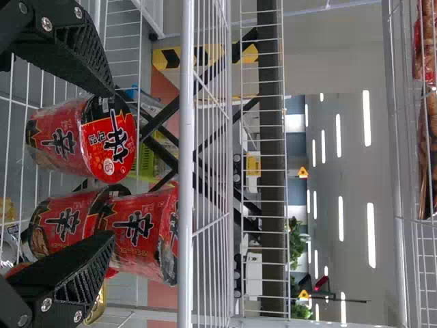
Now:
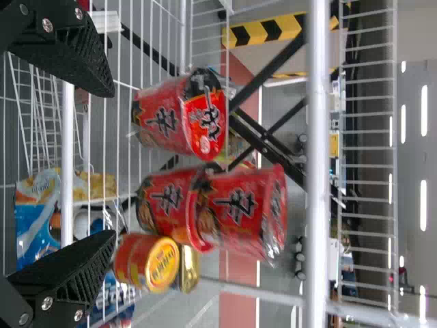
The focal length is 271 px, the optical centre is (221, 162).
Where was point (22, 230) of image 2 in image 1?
out of view
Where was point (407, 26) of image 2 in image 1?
[327, 64]
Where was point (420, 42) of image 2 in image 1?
[337, 78]
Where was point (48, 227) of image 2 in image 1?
out of view
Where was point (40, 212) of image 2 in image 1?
out of view
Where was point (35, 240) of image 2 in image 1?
out of view
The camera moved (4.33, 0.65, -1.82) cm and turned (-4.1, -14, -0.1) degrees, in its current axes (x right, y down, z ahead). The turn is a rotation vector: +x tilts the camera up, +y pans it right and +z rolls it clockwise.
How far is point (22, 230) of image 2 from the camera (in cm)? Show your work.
Same point in image 1: out of view, so can't triangulate
Depth: about 42.0 cm
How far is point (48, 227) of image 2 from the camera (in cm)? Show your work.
Same point in image 1: out of view, so can't triangulate
Depth: about 42.4 cm
